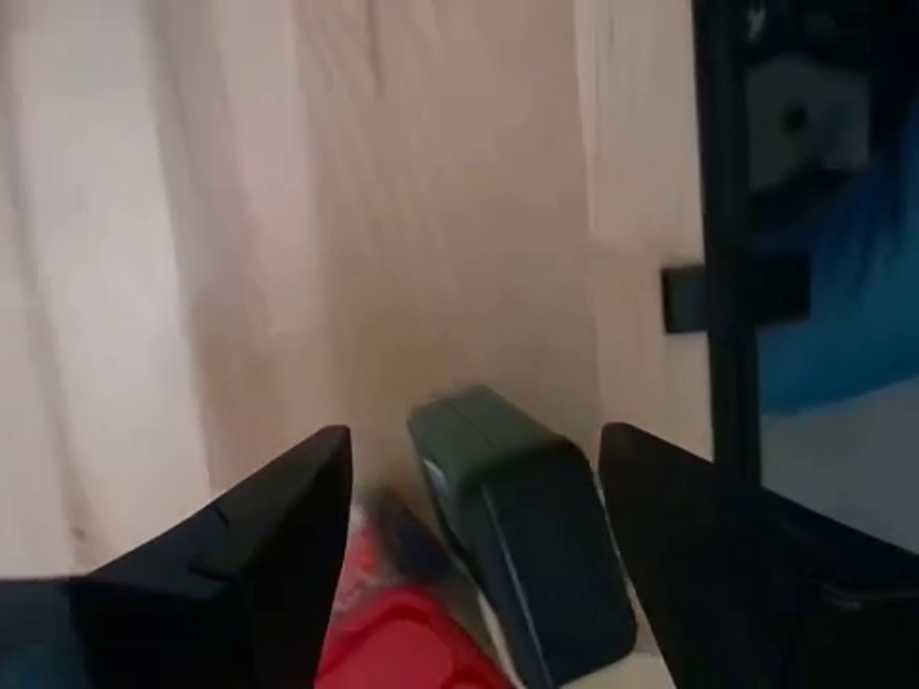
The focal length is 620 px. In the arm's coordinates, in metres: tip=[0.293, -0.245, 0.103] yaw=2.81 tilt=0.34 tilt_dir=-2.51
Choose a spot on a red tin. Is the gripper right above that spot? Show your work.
Red tin: at (406, 642)
Spot straight below the gripper: (379, 386)
Gap right in the image ≈ -0.006 m (measured in the arm's xy plane; from this camera angle, the point appears right of the landing spot)
Gap up in the image ≈ -0.048 m
Image right, in the arm's axes = (cos(yaw), sin(yaw)) = (cos(2.81), sin(2.81)) = (-0.946, 0.326)
Image up, in the arm's axes = (-sin(yaw), cos(yaw)) = (-0.326, -0.946)
Move = gap right * image right + gap up * image up = -0.006 * (-0.946, 0.326) + (-0.048) * (-0.326, -0.946) = (0.021, 0.043) m
Target = tip + move = (0.293, -0.245) + (0.021, 0.043) = (0.314, -0.202) m
Length of the move = sqrt(0.021^2 + 0.043^2) = 0.048 m
Lined up (within 0.02 m)? 0.048 >= 0.02, so no
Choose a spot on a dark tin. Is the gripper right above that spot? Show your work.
Dark tin: at (521, 527)
Spot straight below the gripper: (379, 386)
Gap right in the image ≈ 0.020 m
Gap up in the image ≈ -0.023 m
Image right, in the arm's axes = (cos(yaw), sin(yaw)) = (cos(2.81), sin(2.81)) = (-0.946, 0.326)
Image up, in the arm's axes = (-sin(yaw), cos(yaw)) = (-0.326, -0.946)
Move = gap right * image right + gap up * image up = 0.020 * (-0.946, 0.326) + (-0.023) * (-0.326, -0.946) = (-0.011, 0.028) m
Target = tip + move = (0.293, -0.245) + (-0.011, 0.028) = (0.282, -0.217) m
Length of the move = sqrt((-0.011)^2 + 0.028^2) = 0.030 m
Lined up (within 0.02 m)? 0.030 >= 0.02, so no
